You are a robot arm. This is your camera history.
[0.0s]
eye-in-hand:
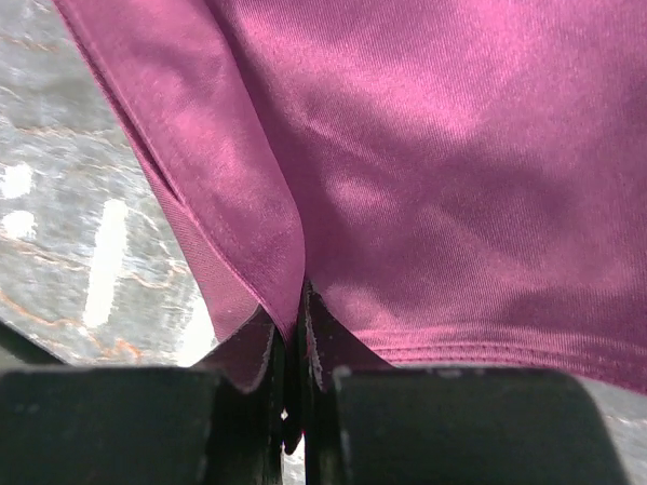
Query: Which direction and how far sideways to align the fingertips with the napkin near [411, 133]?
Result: 0.034 metres to the right
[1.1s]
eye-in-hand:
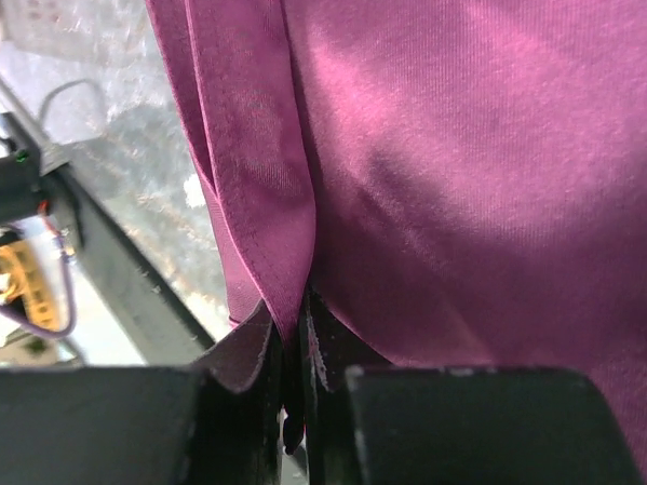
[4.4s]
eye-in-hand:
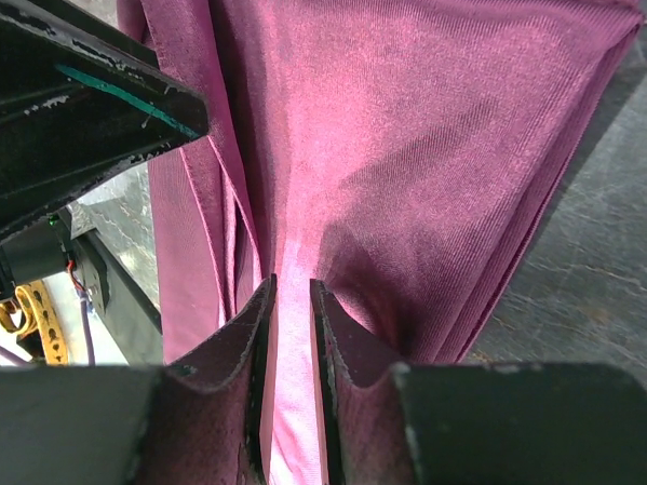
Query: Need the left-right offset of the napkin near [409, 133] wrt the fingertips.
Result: 0.030 metres to the right
